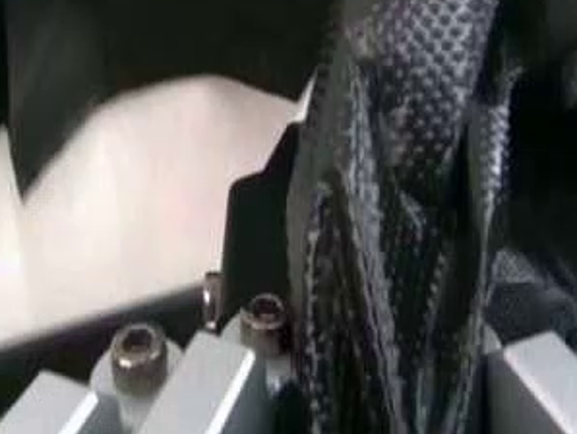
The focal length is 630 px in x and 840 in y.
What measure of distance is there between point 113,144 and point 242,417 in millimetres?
352

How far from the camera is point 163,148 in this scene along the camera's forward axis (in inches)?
17.28

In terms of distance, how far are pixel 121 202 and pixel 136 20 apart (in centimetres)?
11.6

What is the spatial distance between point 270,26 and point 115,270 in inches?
7.40

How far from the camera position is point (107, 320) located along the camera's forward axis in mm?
494

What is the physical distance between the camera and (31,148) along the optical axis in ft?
1.080

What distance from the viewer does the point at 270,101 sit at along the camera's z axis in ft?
1.531

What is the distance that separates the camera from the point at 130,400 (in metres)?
0.093

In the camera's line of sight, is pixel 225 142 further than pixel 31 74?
Yes

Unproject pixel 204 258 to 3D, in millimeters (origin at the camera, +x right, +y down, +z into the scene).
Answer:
(-68, 25, 512)

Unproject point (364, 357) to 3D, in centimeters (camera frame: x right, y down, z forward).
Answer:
(1.0, 1.4, 8.3)

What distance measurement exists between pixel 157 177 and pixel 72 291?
9.1 cm

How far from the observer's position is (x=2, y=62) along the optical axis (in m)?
0.330

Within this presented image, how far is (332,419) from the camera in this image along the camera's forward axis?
0.086 m

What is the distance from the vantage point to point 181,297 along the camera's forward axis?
52.1cm

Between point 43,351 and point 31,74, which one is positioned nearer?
point 31,74

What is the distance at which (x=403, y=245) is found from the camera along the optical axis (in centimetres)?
8.5

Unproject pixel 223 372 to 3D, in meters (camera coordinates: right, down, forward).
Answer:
(-0.009, 0.016, 0.085)
